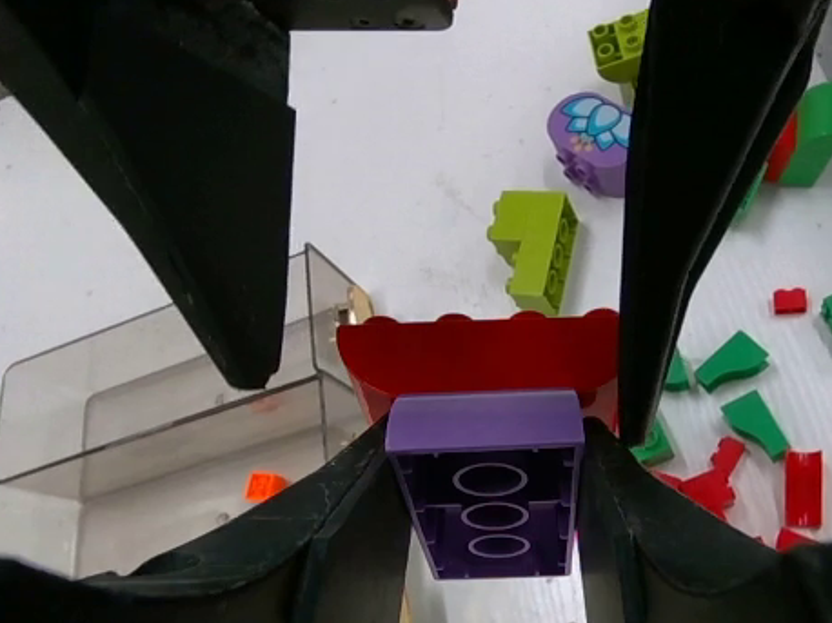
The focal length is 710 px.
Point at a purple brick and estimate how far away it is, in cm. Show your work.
Position in the image: (589, 126)
Endpoints: (583, 187), (591, 93)
Span in pixels = √((591 - 583)² + (187 - 93)²) = 94 px
Physical span ≈ 5.4 cm
Depth = focal length · physical span / span in pixels = 710 · 5.4 / 94 = 40.8 cm
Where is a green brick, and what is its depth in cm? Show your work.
Position in the image: (616, 42)
Endpoints: (618, 19), (618, 82)
Span in pixels = 82 - 19 = 63 px
Physical span ≈ 3.6 cm
Depth = focal length · physical span / span in pixels = 710 · 3.6 / 63 = 40.6 cm
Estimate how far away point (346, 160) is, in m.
0.496
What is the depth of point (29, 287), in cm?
55.5
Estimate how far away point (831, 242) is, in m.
0.364
